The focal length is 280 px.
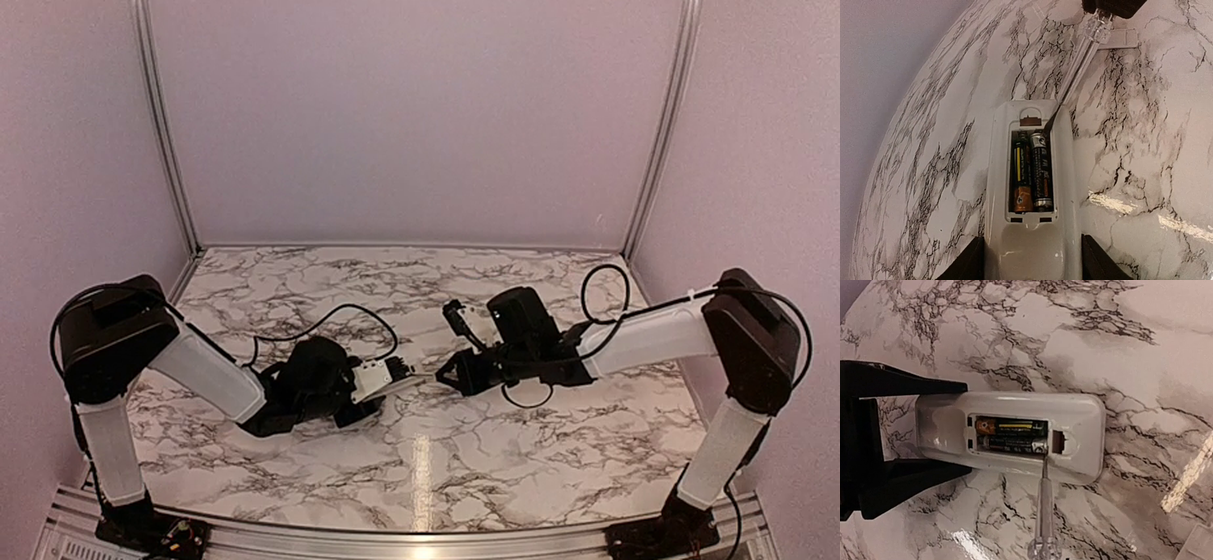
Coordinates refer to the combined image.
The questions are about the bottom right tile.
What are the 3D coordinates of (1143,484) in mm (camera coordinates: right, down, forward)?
(64, 35, 143)

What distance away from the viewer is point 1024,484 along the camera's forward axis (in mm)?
173

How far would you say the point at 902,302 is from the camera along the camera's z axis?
13.59 inches

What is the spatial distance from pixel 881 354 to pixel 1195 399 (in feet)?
1.101

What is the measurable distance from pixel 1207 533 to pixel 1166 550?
0.024 meters

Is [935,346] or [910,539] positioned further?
[935,346]

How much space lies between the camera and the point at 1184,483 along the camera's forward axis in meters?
0.133

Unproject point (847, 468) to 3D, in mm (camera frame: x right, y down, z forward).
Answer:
(-105, 27, 141)

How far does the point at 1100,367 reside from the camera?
18.0 centimetres

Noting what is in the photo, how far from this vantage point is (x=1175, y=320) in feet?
0.551

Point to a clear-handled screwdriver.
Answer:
(1042, 516)

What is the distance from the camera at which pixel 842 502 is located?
0.485 feet

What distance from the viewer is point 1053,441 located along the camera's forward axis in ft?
0.480

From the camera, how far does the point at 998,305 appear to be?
24.7cm

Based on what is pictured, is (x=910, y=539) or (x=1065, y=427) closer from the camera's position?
(x=1065, y=427)

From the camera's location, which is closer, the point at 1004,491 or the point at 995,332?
the point at 1004,491

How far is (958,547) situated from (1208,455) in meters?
0.169

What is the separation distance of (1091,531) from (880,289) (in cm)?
49.4
